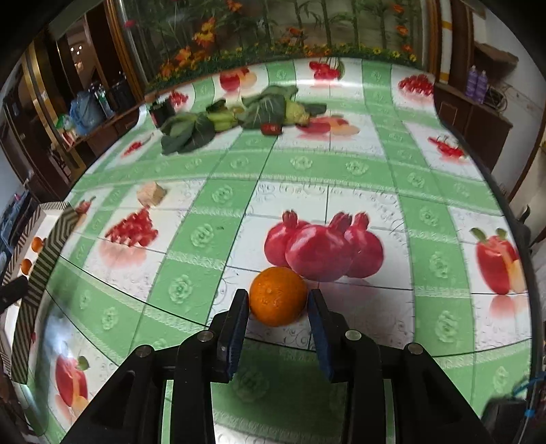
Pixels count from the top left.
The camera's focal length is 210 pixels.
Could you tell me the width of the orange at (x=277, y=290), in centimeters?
3.1
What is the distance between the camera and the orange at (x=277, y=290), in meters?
0.105
